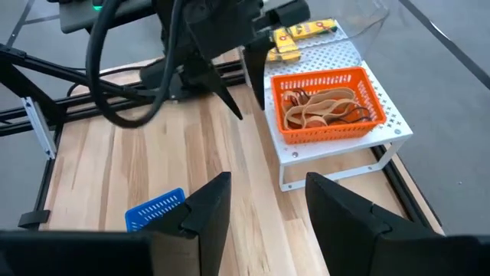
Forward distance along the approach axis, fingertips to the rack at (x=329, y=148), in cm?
27.3cm

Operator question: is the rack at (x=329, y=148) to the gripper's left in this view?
no

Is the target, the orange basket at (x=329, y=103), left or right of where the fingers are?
right

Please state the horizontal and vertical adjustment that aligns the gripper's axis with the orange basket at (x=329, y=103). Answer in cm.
right: 12.8cm, down: 3.4cm

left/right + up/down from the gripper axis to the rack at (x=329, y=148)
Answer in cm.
right: 12.3cm, down: 9.7cm

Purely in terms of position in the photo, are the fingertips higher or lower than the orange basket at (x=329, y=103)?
lower

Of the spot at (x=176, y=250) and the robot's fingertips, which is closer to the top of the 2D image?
the robot's fingertips

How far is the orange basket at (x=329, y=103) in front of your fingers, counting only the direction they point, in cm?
31.5cm

